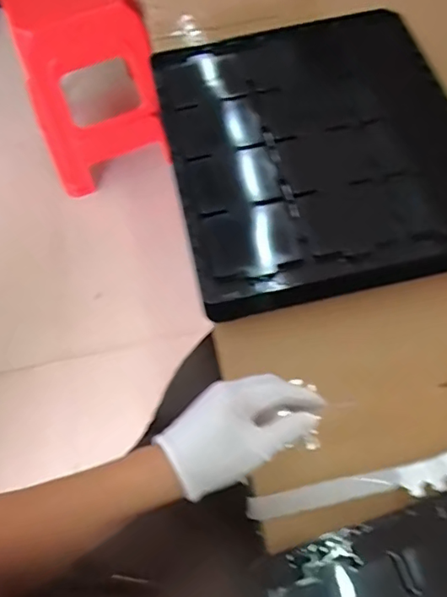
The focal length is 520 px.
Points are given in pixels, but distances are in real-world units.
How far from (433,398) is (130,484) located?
1.060 feet

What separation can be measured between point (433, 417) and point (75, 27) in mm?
1088

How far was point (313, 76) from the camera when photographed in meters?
0.63

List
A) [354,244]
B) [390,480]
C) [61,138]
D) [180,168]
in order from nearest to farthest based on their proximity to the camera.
[390,480] < [354,244] < [180,168] < [61,138]

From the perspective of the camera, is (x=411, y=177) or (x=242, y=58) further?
(x=242, y=58)

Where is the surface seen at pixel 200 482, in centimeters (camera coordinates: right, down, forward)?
(-1.8, 13.9, 39.7)

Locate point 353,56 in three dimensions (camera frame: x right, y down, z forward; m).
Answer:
(0.164, -0.305, 0.660)

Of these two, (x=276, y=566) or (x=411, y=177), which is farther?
(x=411, y=177)

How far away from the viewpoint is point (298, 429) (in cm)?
41.5

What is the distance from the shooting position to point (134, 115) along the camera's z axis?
1381mm

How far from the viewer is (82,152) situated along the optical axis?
143.0 cm

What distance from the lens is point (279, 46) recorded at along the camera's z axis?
67.4 cm

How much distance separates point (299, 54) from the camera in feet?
2.15

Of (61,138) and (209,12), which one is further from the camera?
(61,138)

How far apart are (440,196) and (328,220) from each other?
0.13 metres

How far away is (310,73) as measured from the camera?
2.085ft

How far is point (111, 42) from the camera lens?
1.28 metres

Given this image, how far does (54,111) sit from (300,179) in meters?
0.96

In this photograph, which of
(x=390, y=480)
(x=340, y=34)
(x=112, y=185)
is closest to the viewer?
(x=390, y=480)

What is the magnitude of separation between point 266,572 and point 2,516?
21.5 cm

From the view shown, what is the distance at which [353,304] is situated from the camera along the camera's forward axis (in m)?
0.59

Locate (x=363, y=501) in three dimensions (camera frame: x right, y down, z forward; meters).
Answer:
(0.127, 0.184, 0.477)

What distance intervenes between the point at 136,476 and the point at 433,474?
10.33 inches
